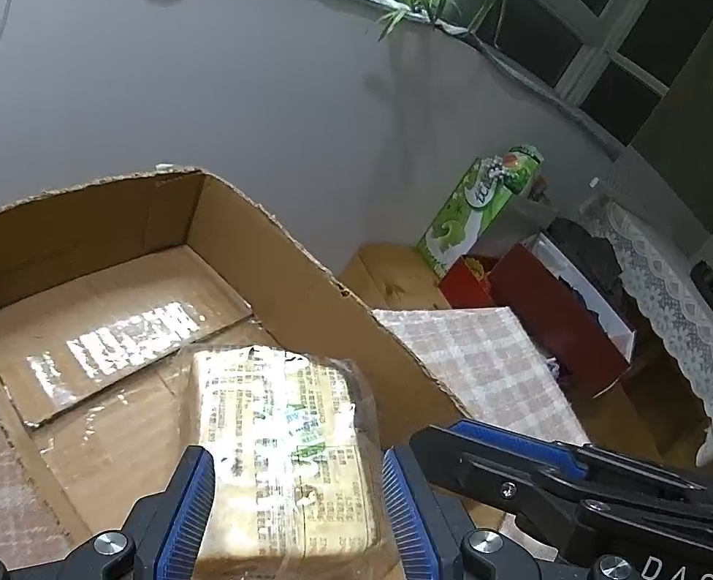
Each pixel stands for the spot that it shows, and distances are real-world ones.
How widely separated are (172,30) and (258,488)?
20.00 inches

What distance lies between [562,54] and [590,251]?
122.5cm

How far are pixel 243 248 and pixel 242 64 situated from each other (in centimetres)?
37.1

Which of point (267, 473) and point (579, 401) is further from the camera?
point (579, 401)

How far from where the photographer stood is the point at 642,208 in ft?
3.71

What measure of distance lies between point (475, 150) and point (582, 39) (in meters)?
1.42

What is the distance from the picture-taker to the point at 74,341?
0.650 feet

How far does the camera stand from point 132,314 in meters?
0.23

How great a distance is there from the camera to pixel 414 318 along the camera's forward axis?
1.182 feet

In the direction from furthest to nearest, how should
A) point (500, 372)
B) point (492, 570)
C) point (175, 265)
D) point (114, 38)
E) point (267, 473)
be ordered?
point (114, 38)
point (500, 372)
point (175, 265)
point (267, 473)
point (492, 570)

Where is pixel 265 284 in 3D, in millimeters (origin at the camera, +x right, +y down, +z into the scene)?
(-54, -3, 264)

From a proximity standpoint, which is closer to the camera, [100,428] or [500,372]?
[100,428]

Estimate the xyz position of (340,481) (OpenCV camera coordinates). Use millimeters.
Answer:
(-6, 82, 180)

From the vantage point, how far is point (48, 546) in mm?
131

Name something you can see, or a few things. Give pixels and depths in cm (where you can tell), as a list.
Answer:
- clear-wrapped tan bread loaf [284, 462]
- open brown cardboard box [76, 235]: 21.3 cm

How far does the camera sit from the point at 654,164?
1.00 m

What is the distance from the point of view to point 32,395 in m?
0.17

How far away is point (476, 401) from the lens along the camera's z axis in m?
0.32
